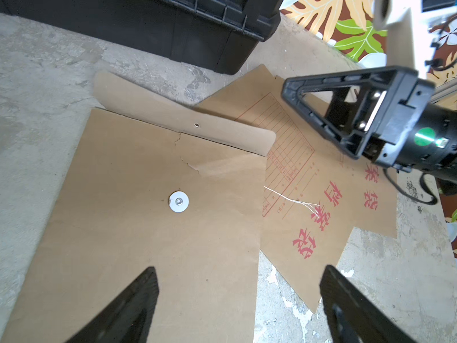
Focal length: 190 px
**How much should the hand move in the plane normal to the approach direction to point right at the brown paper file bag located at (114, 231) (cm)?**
14.1 cm to the left, 6.4 cm down

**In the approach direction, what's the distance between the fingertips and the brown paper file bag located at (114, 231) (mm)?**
96 mm

